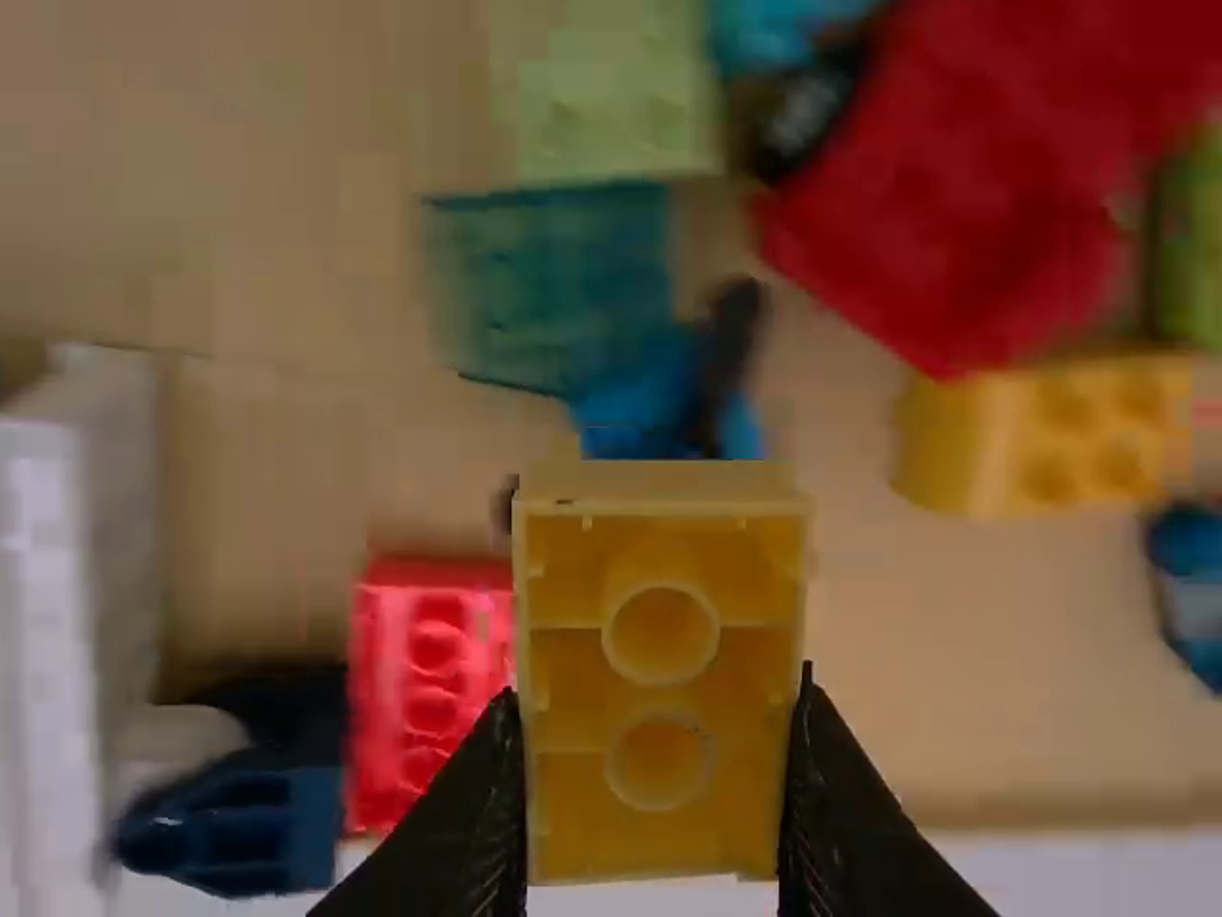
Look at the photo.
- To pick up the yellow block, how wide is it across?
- 32 millimetres
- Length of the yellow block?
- 48 millimetres
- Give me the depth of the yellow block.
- 82 millimetres
